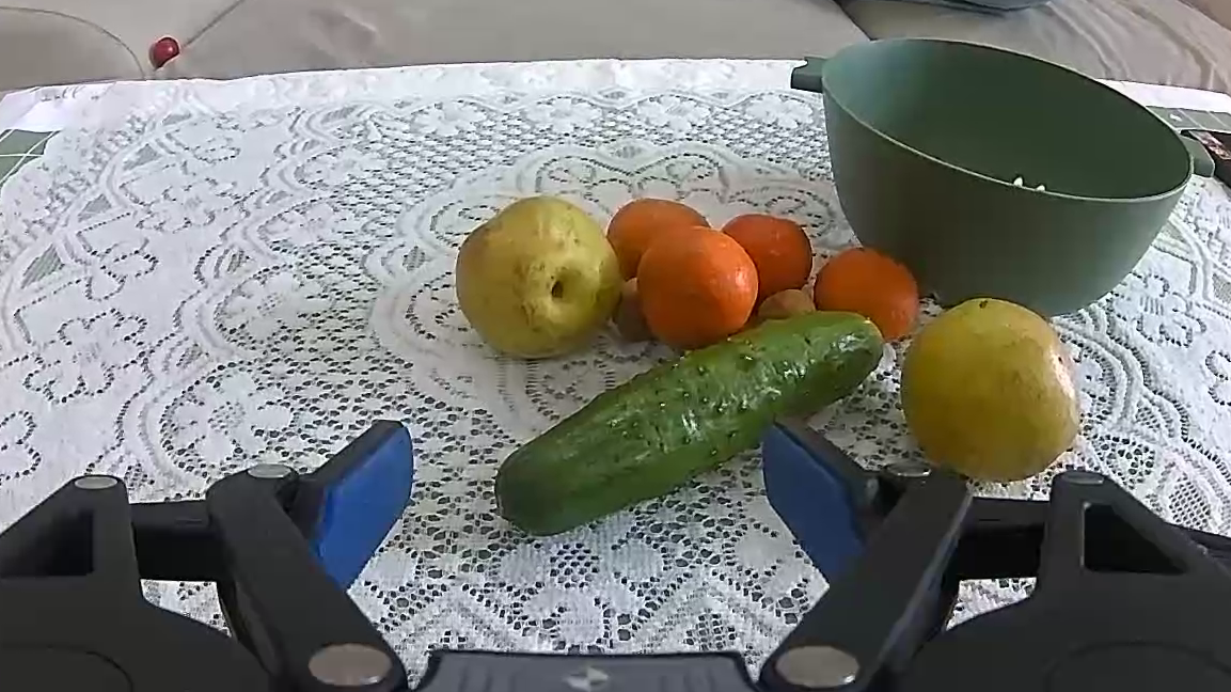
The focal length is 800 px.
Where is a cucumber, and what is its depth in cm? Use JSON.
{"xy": [697, 410], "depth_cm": 25.1}
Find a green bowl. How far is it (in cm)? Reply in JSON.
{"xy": [946, 136], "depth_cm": 44.3}
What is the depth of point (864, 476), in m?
0.106
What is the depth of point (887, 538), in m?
0.083
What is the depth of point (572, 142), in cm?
49.9
